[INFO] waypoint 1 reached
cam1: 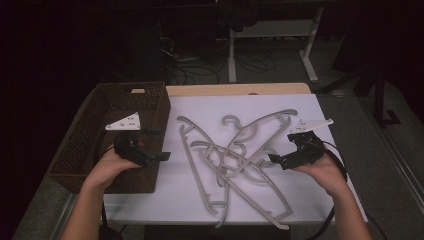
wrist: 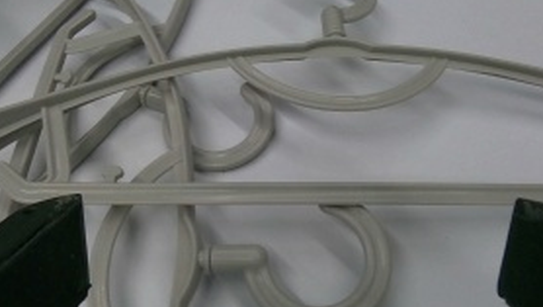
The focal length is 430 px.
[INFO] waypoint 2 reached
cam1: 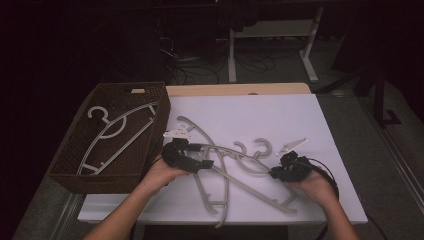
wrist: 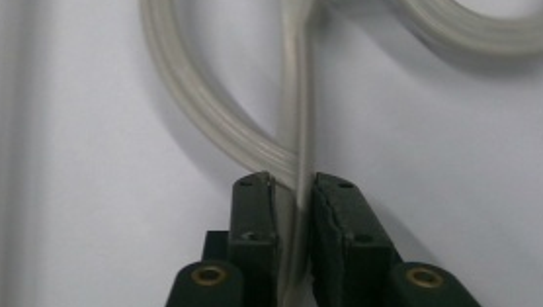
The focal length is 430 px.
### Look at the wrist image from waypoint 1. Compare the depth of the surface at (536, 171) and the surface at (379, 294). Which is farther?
The surface at (536, 171)

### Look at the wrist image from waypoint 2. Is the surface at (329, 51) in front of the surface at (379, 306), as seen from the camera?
No

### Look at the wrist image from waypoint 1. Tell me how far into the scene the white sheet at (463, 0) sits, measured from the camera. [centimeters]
31.3 cm

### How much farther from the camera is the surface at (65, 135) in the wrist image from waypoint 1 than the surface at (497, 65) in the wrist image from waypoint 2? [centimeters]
8.1 cm

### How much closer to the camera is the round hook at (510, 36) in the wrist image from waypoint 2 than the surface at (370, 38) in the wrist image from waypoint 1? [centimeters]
16.6 cm

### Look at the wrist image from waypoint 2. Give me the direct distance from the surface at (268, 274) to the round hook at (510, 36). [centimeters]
10.4 cm

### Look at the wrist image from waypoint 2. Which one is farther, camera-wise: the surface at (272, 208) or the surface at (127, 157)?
The surface at (127, 157)

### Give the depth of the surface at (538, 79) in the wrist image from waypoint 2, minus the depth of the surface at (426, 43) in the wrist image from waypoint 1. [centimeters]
-16.0 cm

